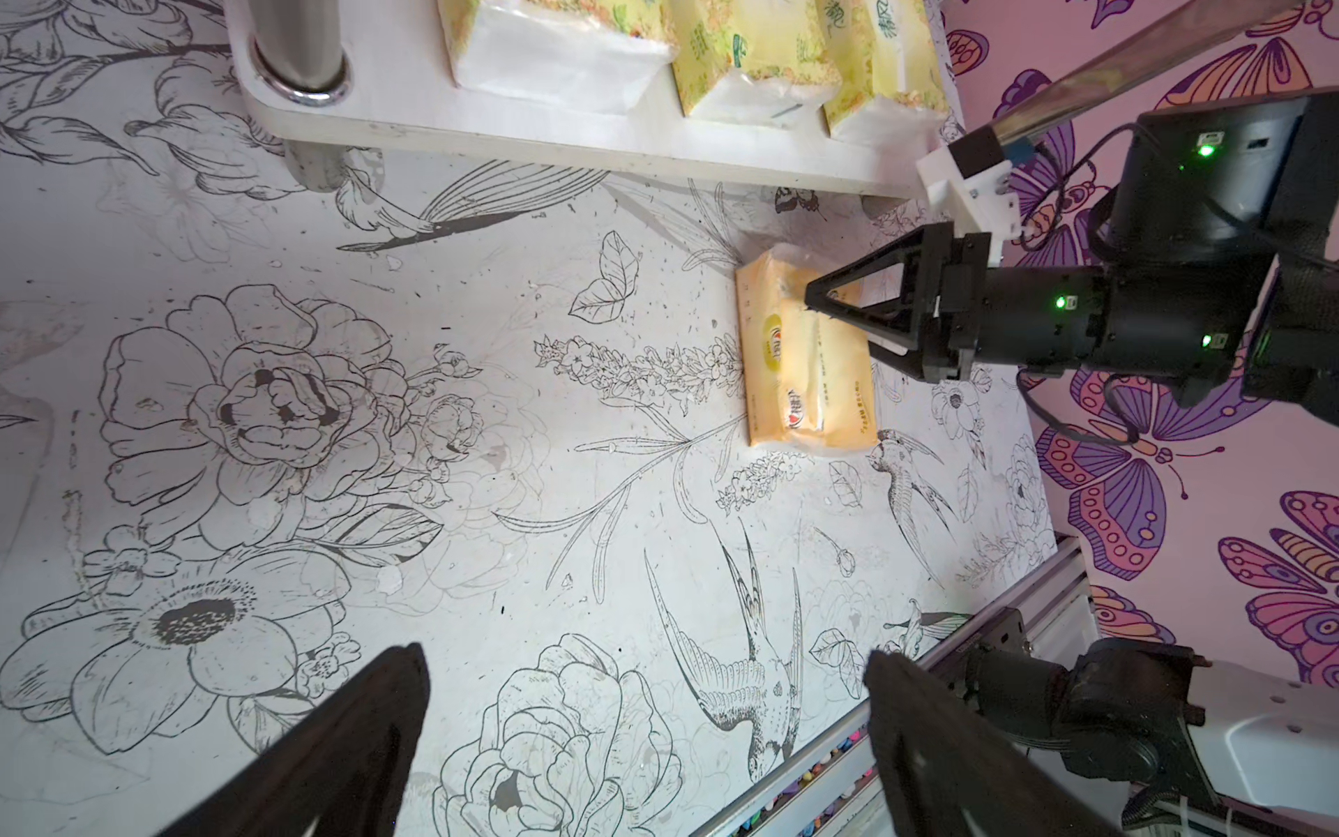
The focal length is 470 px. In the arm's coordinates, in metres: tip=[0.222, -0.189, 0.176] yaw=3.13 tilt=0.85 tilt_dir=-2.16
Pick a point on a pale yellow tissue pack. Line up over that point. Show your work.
Pale yellow tissue pack: at (806, 356)
Where the gripper would land: (474, 583)
Offset right in the image ≈ 0.207 m
Offset up in the image ≈ 0.134 m
Image right, in the arm's axes = (cos(yaw), sin(yaw)) = (cos(3.13), sin(3.13)) = (-1.000, 0.012)
Image up, in the arm's axes = (-sin(yaw), cos(yaw)) = (-0.012, -1.000)
Move = offset right × image right + offset up × image up = 0.207 × (-1.000, 0.012) + 0.134 × (-0.012, -1.000) = (-0.209, -0.132) m
Goal = tip + move = (0.222, -0.189) + (-0.209, -0.132) = (0.013, -0.321) m
Length of the move = √((-0.209)² + (-0.132)²) = 0.247 m
Lined up before moving (within 0.02 m)? 0.247 ≥ 0.02, so no
